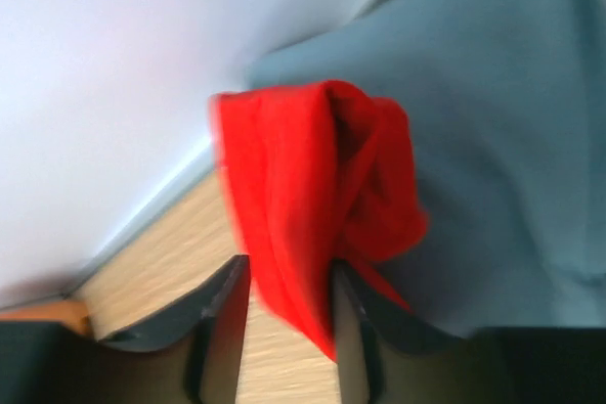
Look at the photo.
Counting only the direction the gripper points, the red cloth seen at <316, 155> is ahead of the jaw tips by 2 cm.
